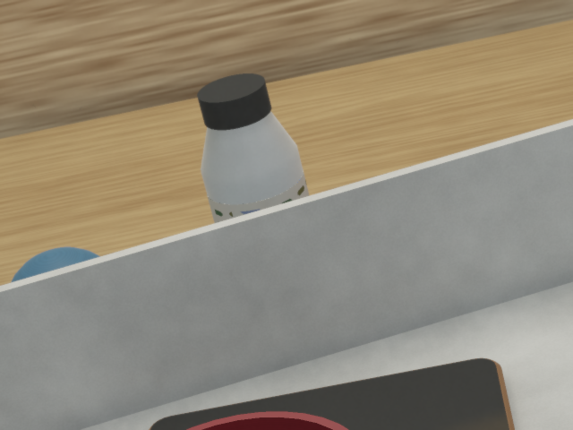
Pixel (151, 268) — depth? In cm, please. Number only. 68.0
Could you estimate how far pixel (388, 344) is from the camera? In cm, please. Number only. 70.9
At what distance from the camera does pixel (60, 75) appear? In cm, please. Number only. 105.0
how far away is pixel (68, 38) from the camera in this shot
In cm, please. Number only. 103.9
In this picture, how far from the camera is pixel (156, 263)? In cm, please. Number only. 67.9
What's the depth of pixel (444, 341) in this frame? In cm, please. Number only. 70.0
So is pixel (343, 36) further from the camera than 70cm, would you say? (Y/N) Y.
